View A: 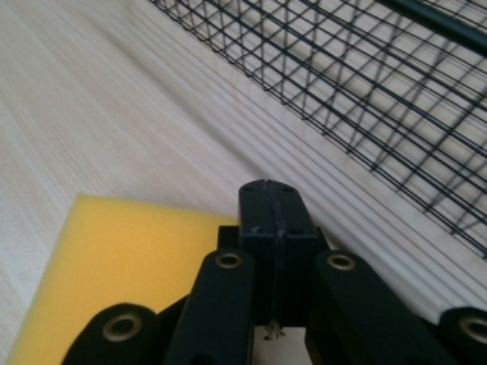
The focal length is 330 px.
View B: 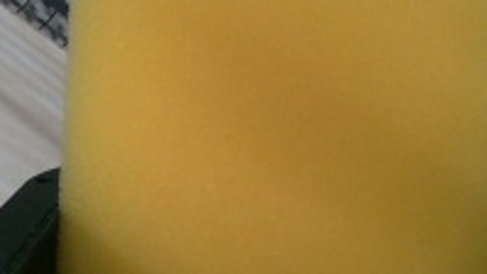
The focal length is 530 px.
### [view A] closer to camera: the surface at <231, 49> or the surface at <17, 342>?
The surface at <17, 342>

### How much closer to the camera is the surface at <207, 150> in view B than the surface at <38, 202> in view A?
8.1 cm

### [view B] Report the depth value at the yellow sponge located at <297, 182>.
Approx. 7.5 cm

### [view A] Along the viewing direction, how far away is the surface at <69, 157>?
Approx. 16.6 cm

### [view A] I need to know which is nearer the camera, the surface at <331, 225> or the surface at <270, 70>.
The surface at <331, 225>

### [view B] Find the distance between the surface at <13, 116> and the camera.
Approx. 21.8 cm

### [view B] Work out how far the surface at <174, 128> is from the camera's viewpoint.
Approx. 7.5 cm

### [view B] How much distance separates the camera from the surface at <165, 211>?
Approx. 7.4 cm

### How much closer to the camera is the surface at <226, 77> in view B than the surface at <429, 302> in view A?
5.0 cm

